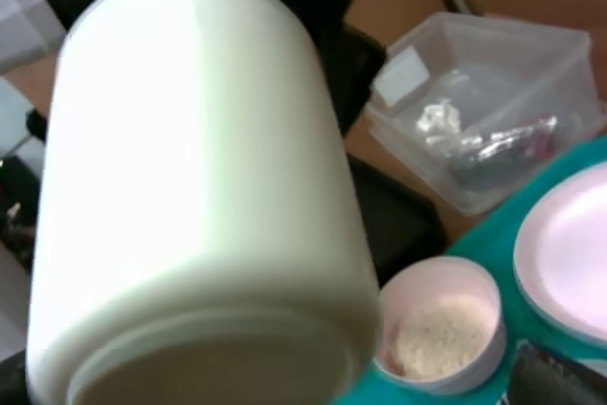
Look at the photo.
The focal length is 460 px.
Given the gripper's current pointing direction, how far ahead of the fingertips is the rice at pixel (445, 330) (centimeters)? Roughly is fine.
~24 centimeters
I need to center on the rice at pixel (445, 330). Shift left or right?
Right
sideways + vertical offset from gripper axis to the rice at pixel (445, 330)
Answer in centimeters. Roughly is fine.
Right 13 centimeters and down 20 centimeters
